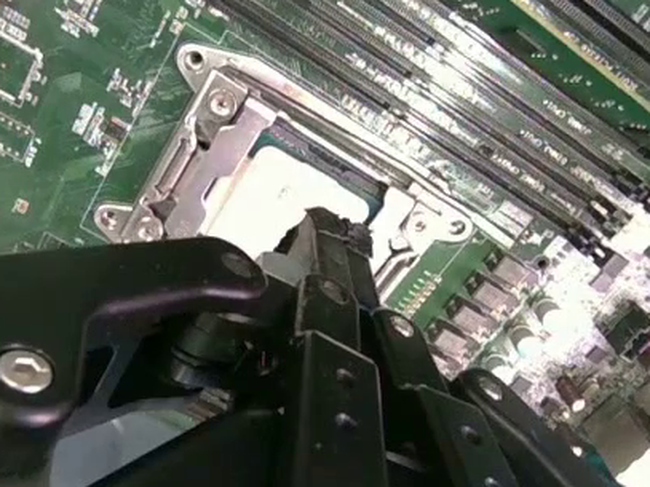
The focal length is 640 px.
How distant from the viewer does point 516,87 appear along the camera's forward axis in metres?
0.186

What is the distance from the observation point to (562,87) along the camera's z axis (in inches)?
7.07

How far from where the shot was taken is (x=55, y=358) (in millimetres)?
70

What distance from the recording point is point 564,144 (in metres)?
0.192

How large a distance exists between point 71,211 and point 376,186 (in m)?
0.095

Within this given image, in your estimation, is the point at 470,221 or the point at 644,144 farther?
the point at 470,221

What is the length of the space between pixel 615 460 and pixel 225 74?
0.180 metres

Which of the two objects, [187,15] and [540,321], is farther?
[540,321]

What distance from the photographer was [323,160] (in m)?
0.187

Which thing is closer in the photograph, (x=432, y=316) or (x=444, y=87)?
(x=444, y=87)

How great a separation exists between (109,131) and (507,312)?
0.141 meters

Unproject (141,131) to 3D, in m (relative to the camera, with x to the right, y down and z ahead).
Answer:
(-0.054, -0.033, 0.186)

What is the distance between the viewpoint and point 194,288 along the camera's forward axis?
97mm

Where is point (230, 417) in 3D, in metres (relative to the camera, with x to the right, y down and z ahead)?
(-0.012, 0.023, 0.082)

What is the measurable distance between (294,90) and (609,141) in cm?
9.3

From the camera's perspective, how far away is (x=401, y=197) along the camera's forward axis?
19.3 centimetres

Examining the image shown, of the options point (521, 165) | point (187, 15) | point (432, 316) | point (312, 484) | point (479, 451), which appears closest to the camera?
point (312, 484)

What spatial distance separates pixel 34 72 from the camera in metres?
0.178

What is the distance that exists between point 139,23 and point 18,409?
0.138 metres

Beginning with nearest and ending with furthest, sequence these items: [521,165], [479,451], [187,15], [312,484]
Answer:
[312,484], [479,451], [187,15], [521,165]

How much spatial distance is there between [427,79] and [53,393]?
0.145 metres

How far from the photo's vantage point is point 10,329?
7.0cm

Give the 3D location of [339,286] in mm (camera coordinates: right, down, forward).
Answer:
(3, 8, 122)
